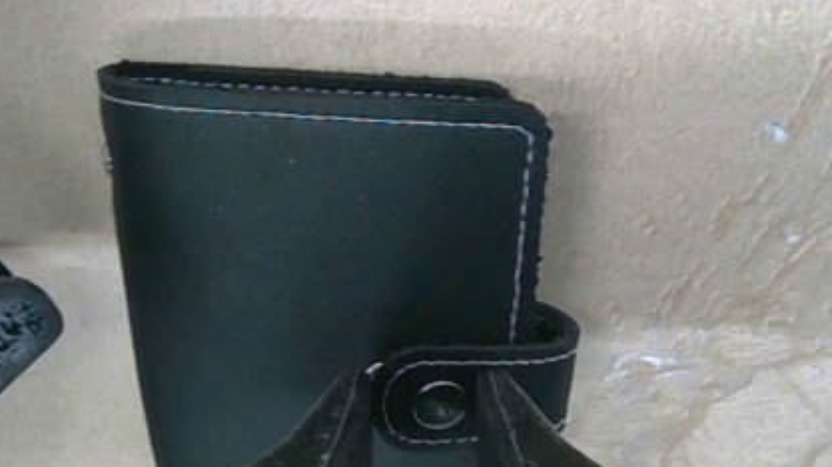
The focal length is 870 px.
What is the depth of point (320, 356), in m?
0.158
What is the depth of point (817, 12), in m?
0.137
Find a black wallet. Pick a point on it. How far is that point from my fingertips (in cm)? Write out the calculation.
Where the fingertips would meet: at (423, 388), depth ≈ 15.0 cm
Black wallet: at (326, 194), depth ≈ 14.4 cm
Forward = object depth - fingertip depth = 14.4 - 15.0 = -0.6 cm
Right of the fingertips ≈ -1.6 cm
Down from the fingertips ≈ -3.3 cm
Total distance = sqrt(forward^2 + right^2 + down^2) = sqrt((-0.6)^2 + (-1.6)^2 + (-3.3)^2) = 3.7 cm
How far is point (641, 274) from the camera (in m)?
0.162
